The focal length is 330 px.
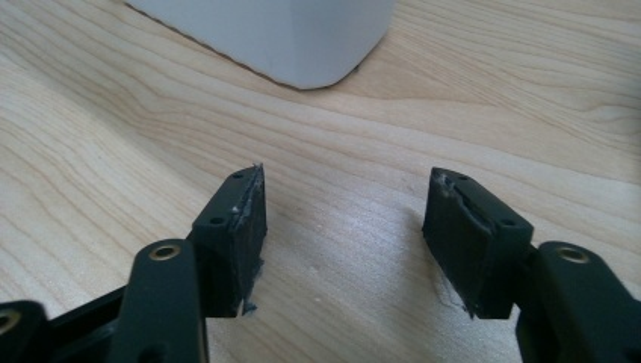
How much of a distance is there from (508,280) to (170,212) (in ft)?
0.329

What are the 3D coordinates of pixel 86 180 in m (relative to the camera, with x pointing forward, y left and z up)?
(0.117, 0.084, 0.000)

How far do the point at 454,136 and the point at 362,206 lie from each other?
4.8 cm

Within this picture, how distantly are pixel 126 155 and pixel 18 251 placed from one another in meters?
0.044

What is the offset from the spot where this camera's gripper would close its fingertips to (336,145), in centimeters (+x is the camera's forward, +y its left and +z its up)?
(1.2, 0.3, 2.0)

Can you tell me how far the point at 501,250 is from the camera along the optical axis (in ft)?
0.218

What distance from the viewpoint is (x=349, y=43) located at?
12.3cm

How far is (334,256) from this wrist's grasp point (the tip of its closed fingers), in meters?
0.020

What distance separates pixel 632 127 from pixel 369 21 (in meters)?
0.113

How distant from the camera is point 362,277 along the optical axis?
0.101m

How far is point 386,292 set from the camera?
0.323 ft

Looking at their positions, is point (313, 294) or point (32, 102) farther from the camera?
point (32, 102)

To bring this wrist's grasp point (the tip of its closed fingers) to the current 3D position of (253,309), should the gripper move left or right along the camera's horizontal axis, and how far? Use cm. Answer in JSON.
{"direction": "left", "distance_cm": 2.8}

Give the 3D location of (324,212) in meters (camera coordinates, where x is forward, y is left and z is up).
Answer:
(0.111, -0.001, -0.011)

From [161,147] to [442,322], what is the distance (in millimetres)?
114

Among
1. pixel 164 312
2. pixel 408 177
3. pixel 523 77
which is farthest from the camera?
pixel 523 77

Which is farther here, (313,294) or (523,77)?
(523,77)

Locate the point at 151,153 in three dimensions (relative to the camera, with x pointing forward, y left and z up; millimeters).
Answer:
(123, 63, 10)

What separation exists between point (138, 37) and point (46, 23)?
0.049m

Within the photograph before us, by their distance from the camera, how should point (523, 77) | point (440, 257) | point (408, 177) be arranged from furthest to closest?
1. point (523, 77)
2. point (408, 177)
3. point (440, 257)

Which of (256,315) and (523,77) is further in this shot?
(523,77)

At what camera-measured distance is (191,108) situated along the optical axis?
5.27 inches

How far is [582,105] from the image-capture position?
0.136 meters

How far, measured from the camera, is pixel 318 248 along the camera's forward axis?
105 millimetres

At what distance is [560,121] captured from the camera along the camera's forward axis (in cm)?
13.1

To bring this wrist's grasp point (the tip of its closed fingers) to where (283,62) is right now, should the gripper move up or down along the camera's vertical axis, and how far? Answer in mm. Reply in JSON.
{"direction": "up", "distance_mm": 51}

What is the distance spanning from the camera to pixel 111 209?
0.112 m
